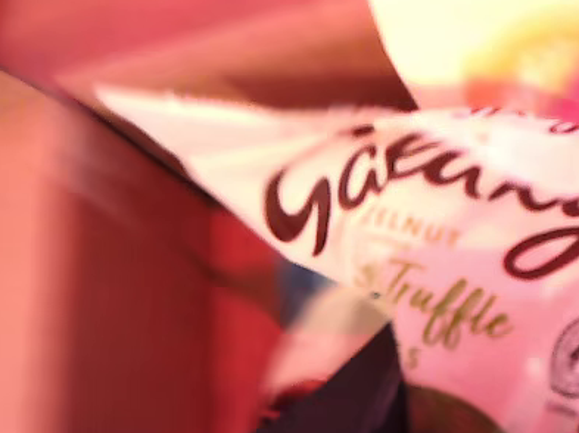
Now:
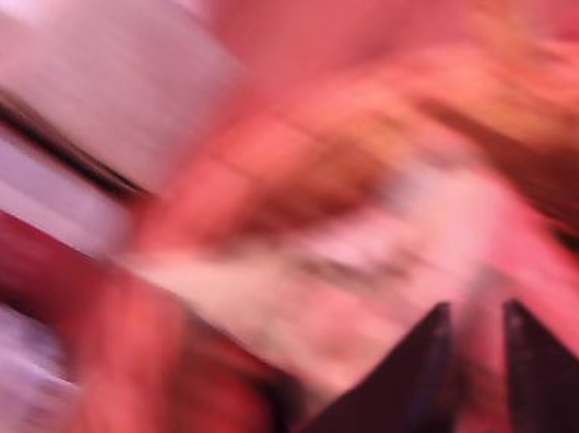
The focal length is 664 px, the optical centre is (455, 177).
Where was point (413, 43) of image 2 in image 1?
out of view
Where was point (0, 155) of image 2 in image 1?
out of view
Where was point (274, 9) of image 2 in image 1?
out of view
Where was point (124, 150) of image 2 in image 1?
out of view
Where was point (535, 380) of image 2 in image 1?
on the gripper
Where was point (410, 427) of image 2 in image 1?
on the gripper
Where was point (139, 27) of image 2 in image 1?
out of view
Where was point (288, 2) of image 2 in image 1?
out of view
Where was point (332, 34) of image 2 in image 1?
out of view
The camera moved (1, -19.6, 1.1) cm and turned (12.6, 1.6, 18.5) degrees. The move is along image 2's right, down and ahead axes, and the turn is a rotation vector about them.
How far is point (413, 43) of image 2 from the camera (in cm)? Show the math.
Match in image 1: out of view, so can't triangulate
Depth by eye ≈ 38.1 cm
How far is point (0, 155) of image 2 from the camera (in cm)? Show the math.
Match in image 1: out of view, so can't triangulate
Depth by eye ≈ 39.2 cm
